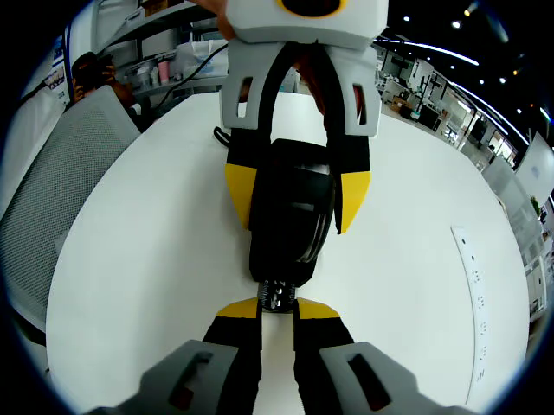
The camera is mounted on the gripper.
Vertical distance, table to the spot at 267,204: 7.0 centimetres
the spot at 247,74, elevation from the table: 12.2 centimetres
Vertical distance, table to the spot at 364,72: 13.6 centimetres
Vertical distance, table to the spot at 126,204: 0.0 centimetres
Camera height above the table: 14.0 centimetres
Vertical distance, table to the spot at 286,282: 2.4 centimetres
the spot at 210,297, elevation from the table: 0.0 centimetres
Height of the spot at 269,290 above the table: 1.9 centimetres
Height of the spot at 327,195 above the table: 7.8 centimetres
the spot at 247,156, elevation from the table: 7.8 centimetres
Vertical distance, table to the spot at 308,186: 7.9 centimetres
